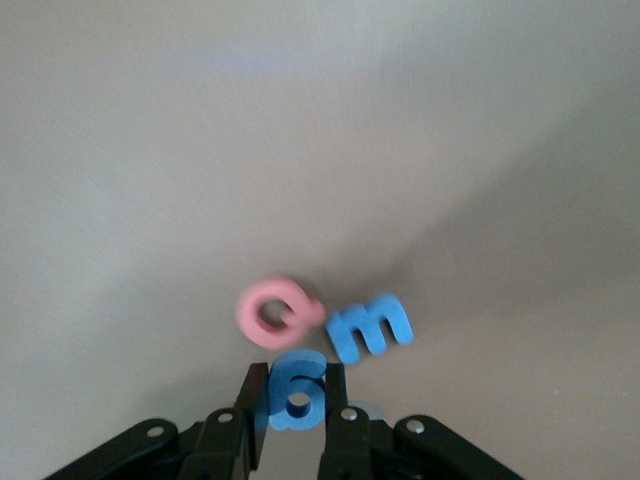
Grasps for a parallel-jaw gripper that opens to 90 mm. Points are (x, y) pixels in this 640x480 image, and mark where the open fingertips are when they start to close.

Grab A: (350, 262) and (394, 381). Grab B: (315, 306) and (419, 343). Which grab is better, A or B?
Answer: A

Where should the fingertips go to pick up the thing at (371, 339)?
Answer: [[350, 283], [385, 365]]

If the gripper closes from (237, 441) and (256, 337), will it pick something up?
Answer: No

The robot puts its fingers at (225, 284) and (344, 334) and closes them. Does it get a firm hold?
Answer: No

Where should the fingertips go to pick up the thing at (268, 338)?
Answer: [[226, 368], [321, 241]]

